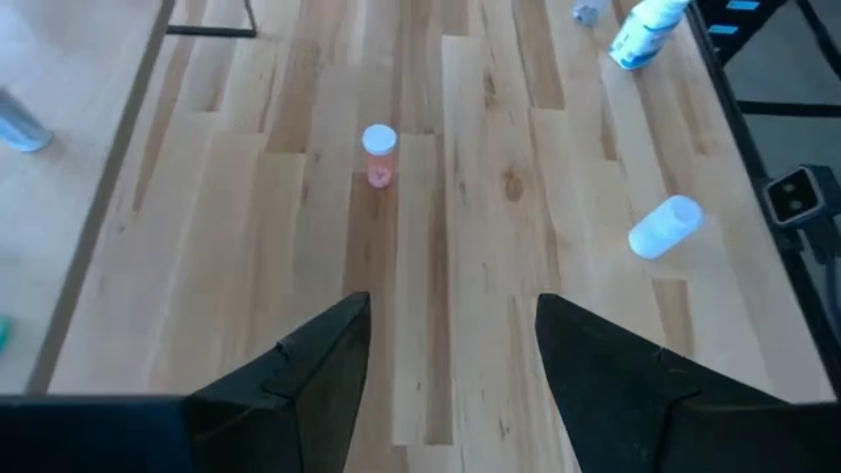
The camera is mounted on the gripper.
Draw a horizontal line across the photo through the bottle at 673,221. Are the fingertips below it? Yes.
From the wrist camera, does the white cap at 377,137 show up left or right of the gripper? Left.
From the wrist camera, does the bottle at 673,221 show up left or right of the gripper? Right.
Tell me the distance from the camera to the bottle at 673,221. 33.6 centimeters.
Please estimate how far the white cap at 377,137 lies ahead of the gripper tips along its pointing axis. 25.3 centimeters.
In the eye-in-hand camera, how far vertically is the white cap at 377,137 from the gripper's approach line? Up by 1.6 centimeters.
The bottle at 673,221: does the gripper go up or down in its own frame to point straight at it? Down.
